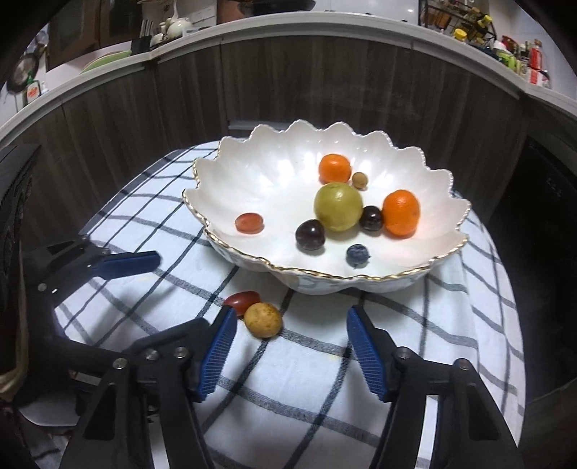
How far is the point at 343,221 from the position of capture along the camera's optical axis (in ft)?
0.65

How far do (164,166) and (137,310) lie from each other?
293 mm

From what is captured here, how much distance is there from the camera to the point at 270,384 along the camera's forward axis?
131 mm

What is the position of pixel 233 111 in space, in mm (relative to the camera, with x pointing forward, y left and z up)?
(663, 207, 489)

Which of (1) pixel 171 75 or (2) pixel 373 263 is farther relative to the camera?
(1) pixel 171 75

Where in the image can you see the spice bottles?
[505,54]

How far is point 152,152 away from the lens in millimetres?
800

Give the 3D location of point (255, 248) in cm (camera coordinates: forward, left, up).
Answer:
(20.3, 3.4, 0.0)

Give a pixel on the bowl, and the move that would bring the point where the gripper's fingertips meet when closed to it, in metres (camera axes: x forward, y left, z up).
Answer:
(260,173), offset (0.152, 0.043, 0.136)

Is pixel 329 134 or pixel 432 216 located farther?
pixel 329 134

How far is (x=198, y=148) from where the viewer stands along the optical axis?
1.284 feet

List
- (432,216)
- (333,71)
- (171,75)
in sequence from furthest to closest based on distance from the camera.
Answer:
(171,75)
(333,71)
(432,216)

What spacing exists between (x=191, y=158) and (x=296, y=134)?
0.664 ft

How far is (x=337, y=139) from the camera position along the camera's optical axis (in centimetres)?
30.0

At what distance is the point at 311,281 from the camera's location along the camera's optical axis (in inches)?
4.63

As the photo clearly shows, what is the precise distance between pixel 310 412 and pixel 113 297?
209mm

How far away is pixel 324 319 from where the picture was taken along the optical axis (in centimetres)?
16.7

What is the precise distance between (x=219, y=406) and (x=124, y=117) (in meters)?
0.99

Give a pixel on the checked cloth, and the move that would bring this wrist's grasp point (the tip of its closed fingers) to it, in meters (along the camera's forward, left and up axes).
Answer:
(310, 390), offset (-0.001, -0.012, -0.059)

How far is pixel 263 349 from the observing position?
15.0cm
